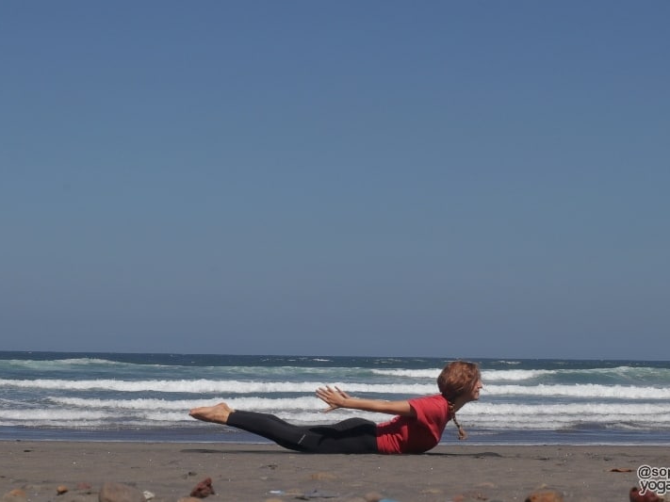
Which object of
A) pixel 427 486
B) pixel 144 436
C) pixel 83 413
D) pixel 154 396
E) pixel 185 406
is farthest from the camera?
pixel 154 396

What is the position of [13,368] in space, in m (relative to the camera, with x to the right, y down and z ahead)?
(-12.35, 4.53, 32.54)

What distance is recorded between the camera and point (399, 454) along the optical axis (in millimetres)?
7605

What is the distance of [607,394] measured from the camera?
24465 millimetres

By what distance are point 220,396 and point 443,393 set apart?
48.5 feet

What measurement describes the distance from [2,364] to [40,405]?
65.4ft

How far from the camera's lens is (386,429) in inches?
299

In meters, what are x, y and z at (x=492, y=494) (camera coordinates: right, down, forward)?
(1.00, 1.55, 5.36)

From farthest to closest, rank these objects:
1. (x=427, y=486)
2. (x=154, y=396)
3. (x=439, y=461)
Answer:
(x=154, y=396) → (x=439, y=461) → (x=427, y=486)

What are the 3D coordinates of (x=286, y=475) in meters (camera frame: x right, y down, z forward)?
(-0.37, 1.71, 6.44)

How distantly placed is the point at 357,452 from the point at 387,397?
14220mm

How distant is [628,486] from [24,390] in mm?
17755

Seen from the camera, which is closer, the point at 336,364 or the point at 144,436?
the point at 144,436

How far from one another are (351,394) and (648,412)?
9445mm

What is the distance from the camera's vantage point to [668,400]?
23.4 meters

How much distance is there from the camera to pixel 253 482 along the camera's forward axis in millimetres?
5942

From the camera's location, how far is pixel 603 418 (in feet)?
49.3

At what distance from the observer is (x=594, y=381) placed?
30469mm

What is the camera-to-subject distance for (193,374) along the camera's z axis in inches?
1182

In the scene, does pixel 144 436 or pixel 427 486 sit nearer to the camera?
pixel 427 486

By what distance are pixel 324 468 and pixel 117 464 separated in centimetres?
183

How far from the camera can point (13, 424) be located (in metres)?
12.8
